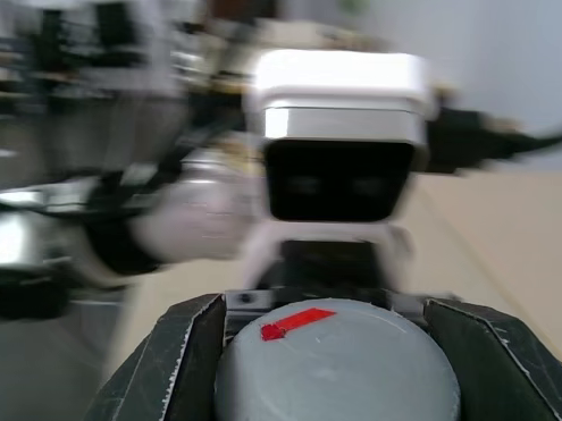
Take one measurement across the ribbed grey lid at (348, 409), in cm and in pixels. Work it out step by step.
Real size ≈ 4.3 cm
Edges: (216, 409), (459, 409)
Size in the image = 459 - 216 = 243 px
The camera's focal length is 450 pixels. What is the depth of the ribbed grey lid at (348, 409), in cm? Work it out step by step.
Depth = focal length * real size / size in the image = 450 * 4.3 / 243 = 8.0 cm
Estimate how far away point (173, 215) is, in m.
0.239
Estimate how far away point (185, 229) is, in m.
0.241
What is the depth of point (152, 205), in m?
0.241
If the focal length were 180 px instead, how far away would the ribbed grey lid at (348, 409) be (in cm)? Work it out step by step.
Depth = focal length * real size / size in the image = 180 * 4.3 / 243 = 3.2 cm
